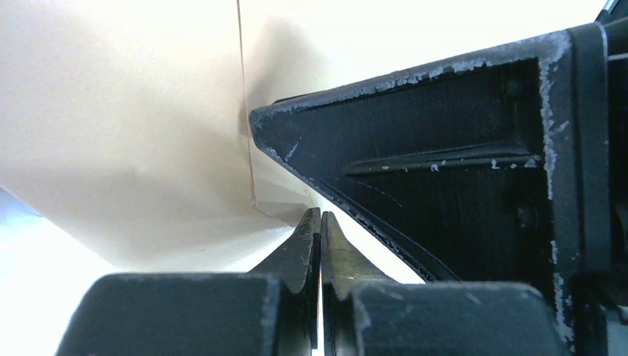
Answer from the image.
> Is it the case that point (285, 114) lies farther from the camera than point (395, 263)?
no
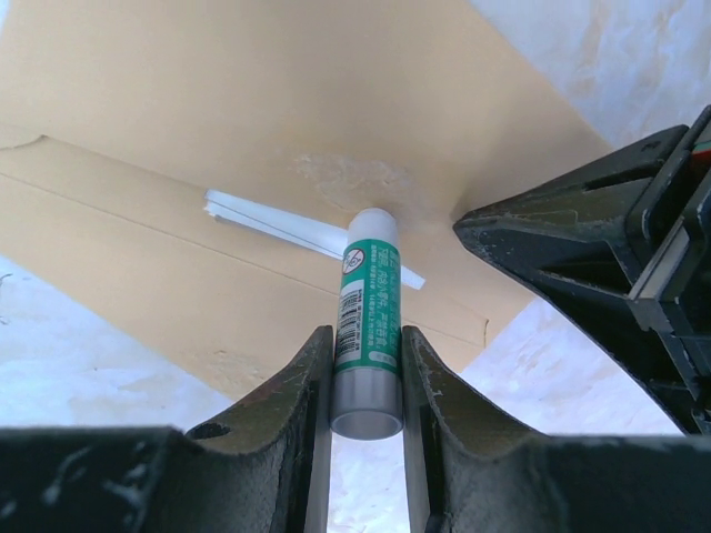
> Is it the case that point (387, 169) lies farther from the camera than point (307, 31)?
yes
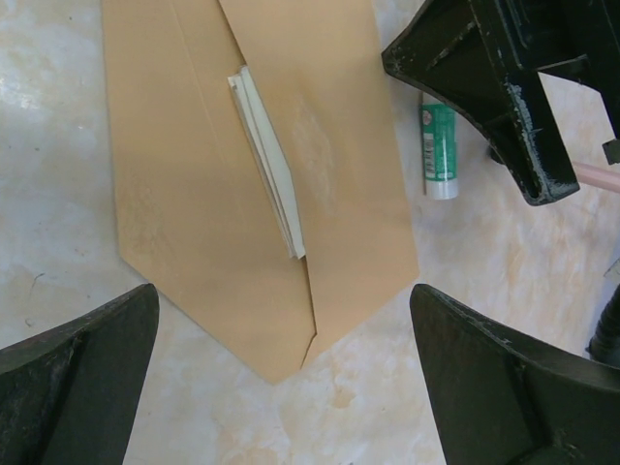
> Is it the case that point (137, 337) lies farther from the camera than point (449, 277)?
no
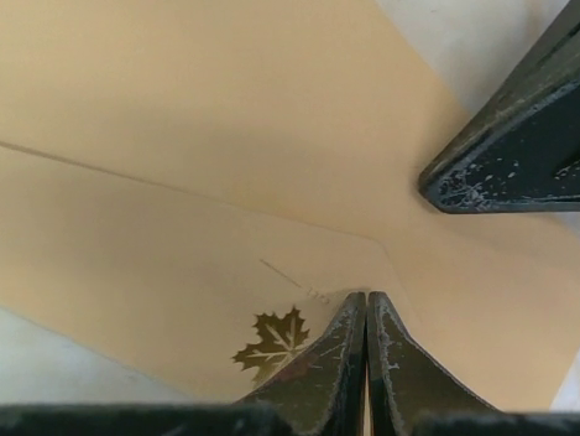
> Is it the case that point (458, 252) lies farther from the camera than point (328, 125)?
yes
